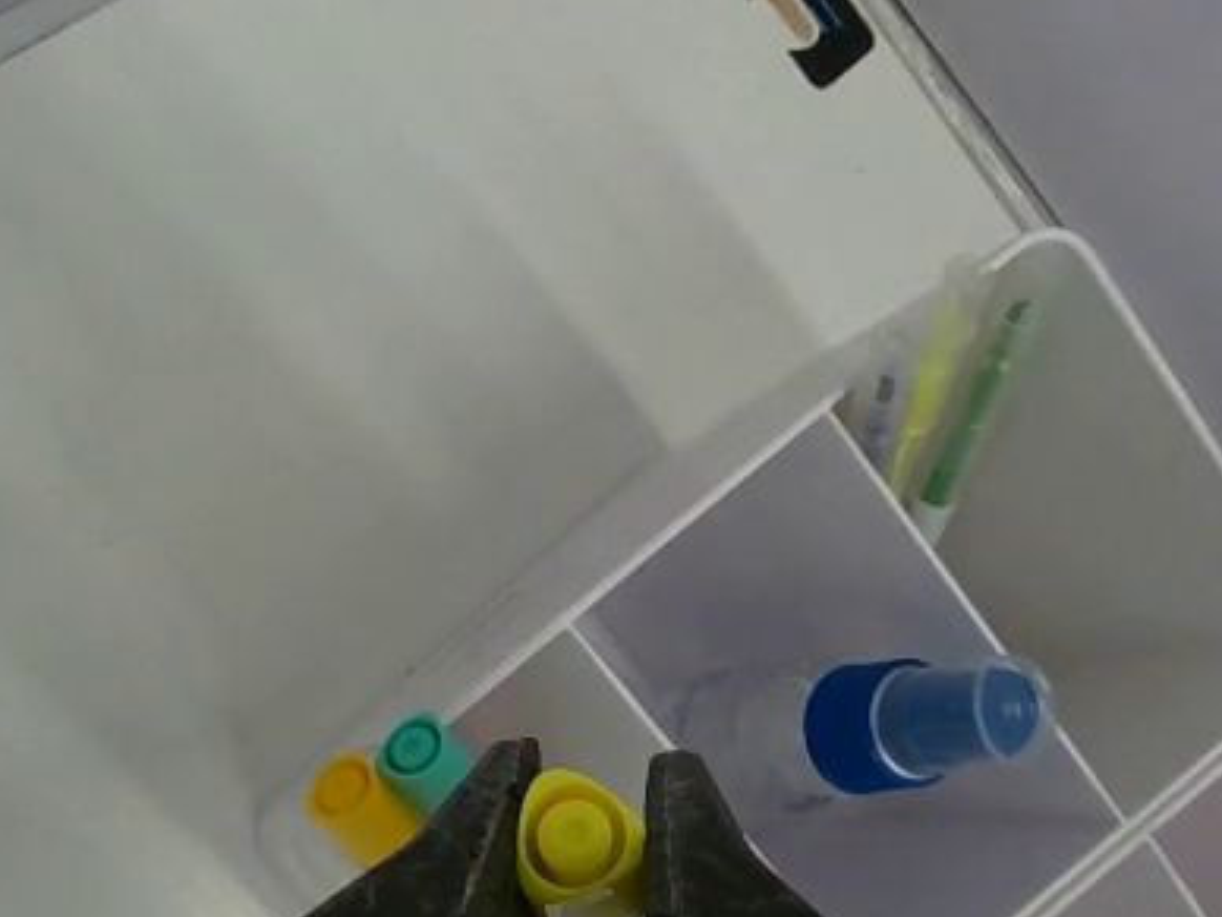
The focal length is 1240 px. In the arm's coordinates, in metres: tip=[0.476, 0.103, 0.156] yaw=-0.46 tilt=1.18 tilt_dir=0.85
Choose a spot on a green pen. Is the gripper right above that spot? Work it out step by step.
Green pen: at (936, 499)
Where the gripper would land: (310, 830)
Error right in the picture ~ 0.096 m
Error up in the picture ~ 0.064 m
Picture right, in the arm's axes = (cos(yaw), sin(yaw)) = (cos(-0.46), sin(-0.46)) = (0.896, -0.444)
Picture up, in the arm's axes = (-sin(yaw), cos(yaw)) = (0.444, 0.896)
Move = error right * picture right + error up * picture up = 0.096 * (0.896, -0.444) + 0.064 * (0.444, 0.896) = (0.114, 0.015) m
Target = tip + move = (0.476, 0.103) + (0.114, 0.015) = (0.590, 0.118) m
Distance to move = sqrt(0.114**2 + 0.015**2) = 0.115 m
Lined up (within 0.02 m)? 0.115 >= 0.02, so no
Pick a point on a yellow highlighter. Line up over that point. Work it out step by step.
Yellow highlighter: at (959, 313)
Where the gripper would land: (310, 830)
Error right in the picture ~ 0.061 m
Error up in the picture ~ 0.077 m
Picture right, in the arm's axes = (cos(yaw), sin(yaw)) = (cos(-0.46), sin(-0.46)) = (0.896, -0.444)
Picture up, in the arm's axes = (-sin(yaw), cos(yaw)) = (0.444, 0.896)
Move = error right * picture right + error up * picture up = 0.061 * (0.896, -0.444) + 0.077 * (0.444, 0.896) = (0.089, 0.042) m
Target = tip + move = (0.476, 0.103) + (0.089, 0.042) = (0.565, 0.145) m
Distance to move = sqrt(0.089**2 + 0.042**2) = 0.098 m
Lined up already (within 0.02 m)? 0.098 >= 0.02, so no
